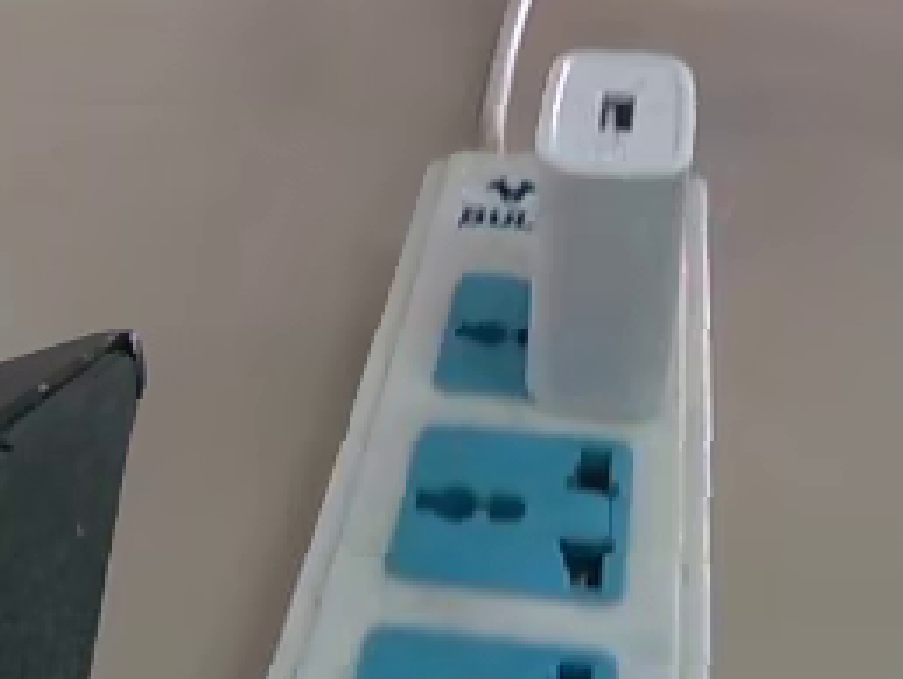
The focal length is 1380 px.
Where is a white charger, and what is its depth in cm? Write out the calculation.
Position in the image: (621, 106)
Opposite edges: (606, 421), (619, 54)
Size in pixels = sqrt((619 - 606)**2 + (421 - 54)**2) = 367 px
Real size ~ 6.0 cm
Distance from the camera = focal length * real size / size in pixels = 1380 * 6.0 / 367 = 22.6 cm
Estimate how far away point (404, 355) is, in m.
0.235
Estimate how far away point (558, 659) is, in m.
0.185
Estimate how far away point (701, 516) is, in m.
0.208
